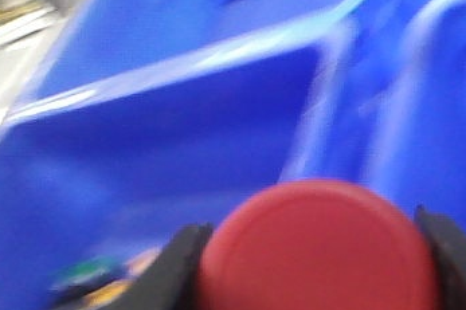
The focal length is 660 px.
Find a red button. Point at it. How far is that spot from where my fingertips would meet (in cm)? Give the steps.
Where the fingertips would meet: at (317, 269), depth ≈ 11.7 cm
Red button: at (318, 290), depth ≈ 9.8 cm
Ahead = object depth − fingertip depth = 9.8 − 11.7 = -1.9 cm
Right of the fingertips ≈ 0.0 cm
Down from the fingertips ≈ -0.2 cm
Distance = √(ahead² + right² + down²) = √((-1.9)² + 0.0² + (-0.2)²) = 1.9 cm
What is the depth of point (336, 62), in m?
0.404
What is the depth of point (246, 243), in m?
0.102
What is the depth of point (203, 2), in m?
0.907
